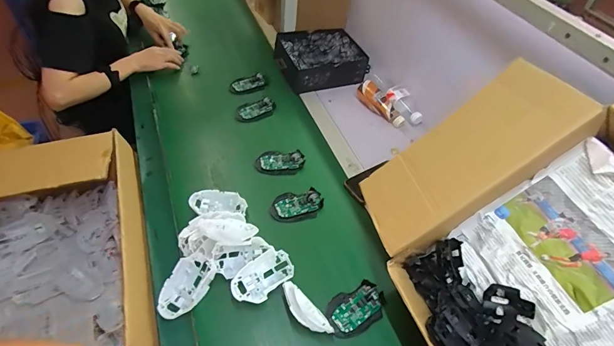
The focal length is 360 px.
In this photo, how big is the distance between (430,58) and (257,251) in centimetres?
76.0

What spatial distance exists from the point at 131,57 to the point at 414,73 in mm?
807

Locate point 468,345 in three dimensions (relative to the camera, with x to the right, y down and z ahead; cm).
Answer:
(21.8, 23.2, 48.0)

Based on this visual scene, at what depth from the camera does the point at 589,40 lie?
572 mm

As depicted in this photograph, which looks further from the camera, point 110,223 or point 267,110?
point 267,110

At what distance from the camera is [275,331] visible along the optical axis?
0.591 meters

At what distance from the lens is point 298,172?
827 mm

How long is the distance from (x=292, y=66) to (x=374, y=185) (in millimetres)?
482

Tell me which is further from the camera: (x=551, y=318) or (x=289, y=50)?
(x=289, y=50)

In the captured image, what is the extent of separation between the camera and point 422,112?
98.1 centimetres

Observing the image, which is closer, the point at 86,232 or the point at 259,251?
the point at 259,251

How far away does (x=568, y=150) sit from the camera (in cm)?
49.7

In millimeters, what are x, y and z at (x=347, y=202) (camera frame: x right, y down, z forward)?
(92, 66, 812)

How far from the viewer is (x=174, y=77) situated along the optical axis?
1.019 metres

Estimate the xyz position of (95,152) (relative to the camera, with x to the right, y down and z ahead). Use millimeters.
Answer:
(-421, -41, 709)

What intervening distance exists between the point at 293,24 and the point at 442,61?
45.1 cm

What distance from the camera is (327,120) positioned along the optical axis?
96.0cm

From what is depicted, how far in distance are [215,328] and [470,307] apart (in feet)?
1.326

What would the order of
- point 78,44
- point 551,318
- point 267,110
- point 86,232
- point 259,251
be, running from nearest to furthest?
point 551,318 → point 259,251 → point 86,232 → point 267,110 → point 78,44

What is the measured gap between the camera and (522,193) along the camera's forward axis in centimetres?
53.6

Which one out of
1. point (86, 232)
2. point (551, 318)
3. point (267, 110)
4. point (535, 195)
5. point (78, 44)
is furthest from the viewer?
point (78, 44)

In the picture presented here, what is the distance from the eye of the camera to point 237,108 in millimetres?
977

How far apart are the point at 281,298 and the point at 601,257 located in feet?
1.525
